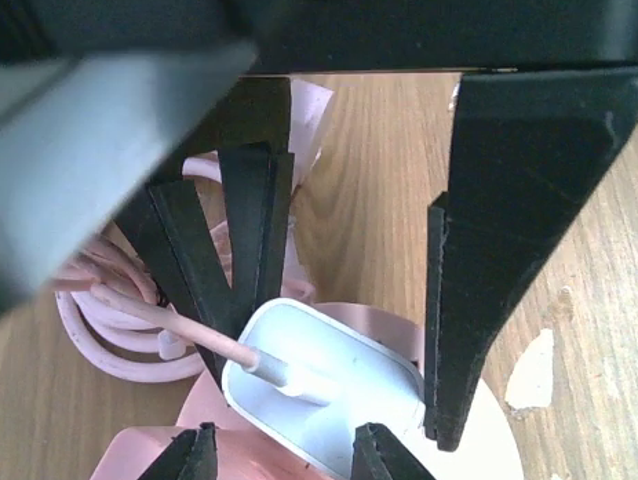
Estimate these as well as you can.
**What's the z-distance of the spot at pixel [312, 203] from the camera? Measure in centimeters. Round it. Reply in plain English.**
22 cm, roughly.

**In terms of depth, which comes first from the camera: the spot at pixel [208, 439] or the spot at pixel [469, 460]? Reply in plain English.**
The spot at pixel [208, 439] sits closer.

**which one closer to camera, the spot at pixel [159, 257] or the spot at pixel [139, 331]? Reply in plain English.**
The spot at pixel [159, 257] is closer to the camera.

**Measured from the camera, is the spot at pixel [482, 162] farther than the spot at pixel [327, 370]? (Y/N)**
N

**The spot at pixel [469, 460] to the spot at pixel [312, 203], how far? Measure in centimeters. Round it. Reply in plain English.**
Estimated: 12 cm.

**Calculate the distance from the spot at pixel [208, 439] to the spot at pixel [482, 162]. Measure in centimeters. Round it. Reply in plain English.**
~6 cm

